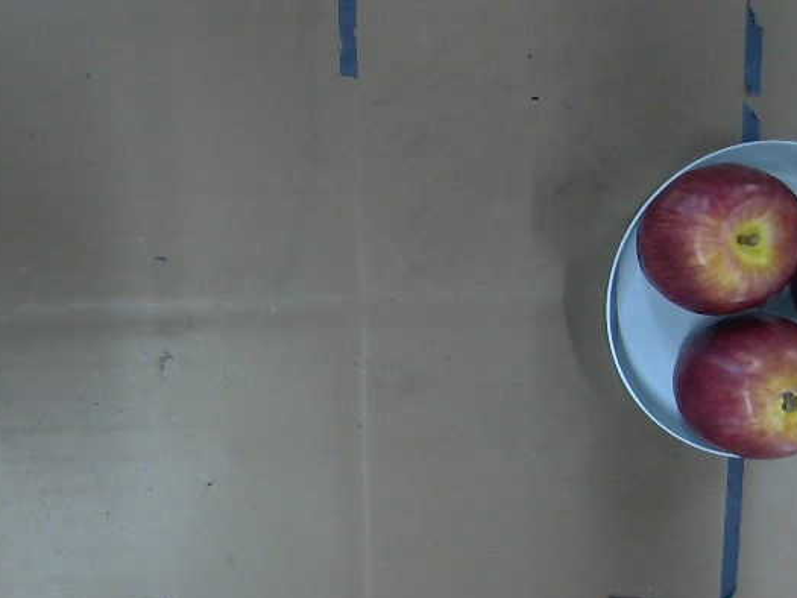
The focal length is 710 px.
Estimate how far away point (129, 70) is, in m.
0.407
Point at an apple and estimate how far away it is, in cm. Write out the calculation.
Location: (721, 234)
Edges: (686, 308), (756, 168)
Size in the image = √((756 - 686)² + (308 - 168)²) = 157 px
Physical size ≈ 7.7 cm
Distance from the camera = focal length × physical size / size in the image = 710 × 7.7 / 157 = 34.8 cm
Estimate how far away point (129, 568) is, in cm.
44.3
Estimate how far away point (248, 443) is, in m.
0.433
